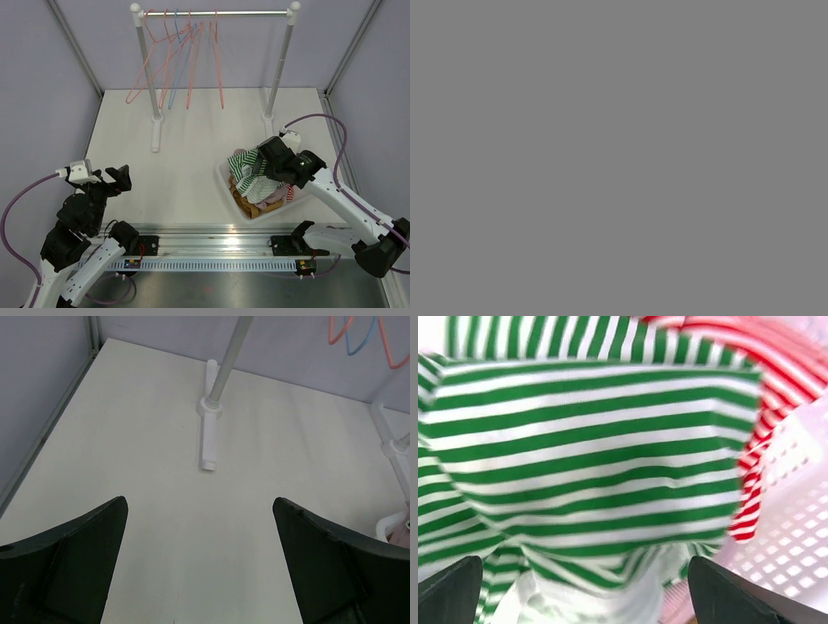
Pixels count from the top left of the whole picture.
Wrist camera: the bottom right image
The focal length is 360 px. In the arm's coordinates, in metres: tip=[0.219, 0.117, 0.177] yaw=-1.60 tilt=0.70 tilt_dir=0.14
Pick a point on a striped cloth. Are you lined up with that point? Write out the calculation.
Striped cloth: at (585, 441)
Going straight down, the gripper lands at: (585, 563)
Error right in the image ≈ 0.001 m
Error up in the image ≈ 0.051 m
Image right, in the arm's axes = (cos(yaw), sin(yaw)) = (cos(-1.60), sin(-1.60)) = (-0.029, -1.000)
Image up, in the arm's axes = (-sin(yaw), cos(yaw)) = (1.000, -0.029)
Move = error right × image right + error up × image up = 0.001 × (-0.029, -1.000) + 0.051 × (1.000, -0.029) = (0.051, -0.002) m
Target = tip + move = (0.219, 0.117) + (0.051, -0.002) = (0.270, 0.115) m
Distance to move = √(0.051² + (-0.002)²) = 0.051 m
Lined up (within 0.02 m)? 0.051 ≥ 0.02, so no
